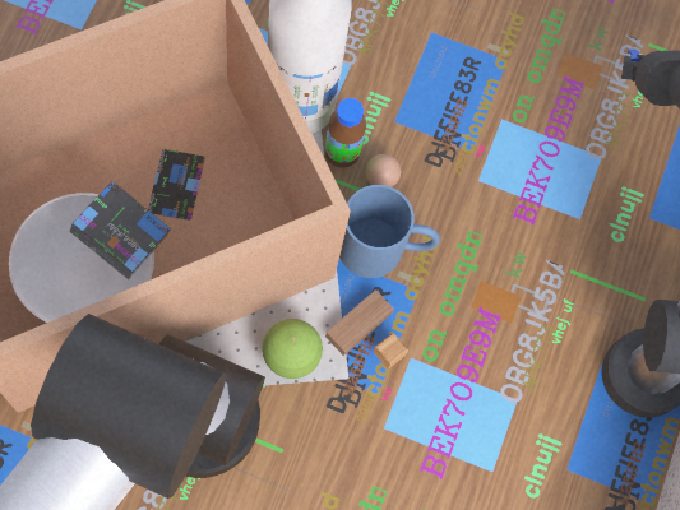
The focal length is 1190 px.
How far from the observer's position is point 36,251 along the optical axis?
1372 millimetres

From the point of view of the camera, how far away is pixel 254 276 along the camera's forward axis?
1268mm

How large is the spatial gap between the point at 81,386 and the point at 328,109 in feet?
2.237

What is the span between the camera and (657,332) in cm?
124.5

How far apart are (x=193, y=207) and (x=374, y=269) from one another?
0.765 feet

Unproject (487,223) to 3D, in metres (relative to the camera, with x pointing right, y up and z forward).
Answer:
(0.180, 0.038, 1.460)

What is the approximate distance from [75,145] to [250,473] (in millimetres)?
456

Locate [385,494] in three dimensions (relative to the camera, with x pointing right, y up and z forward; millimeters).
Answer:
(52, -270, 1340)

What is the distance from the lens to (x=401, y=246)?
4.428ft

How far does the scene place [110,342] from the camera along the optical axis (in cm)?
86.1

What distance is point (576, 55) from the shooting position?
1547 mm

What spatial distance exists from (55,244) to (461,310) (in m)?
0.487

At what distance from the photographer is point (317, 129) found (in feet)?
4.839

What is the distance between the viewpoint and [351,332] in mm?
1379
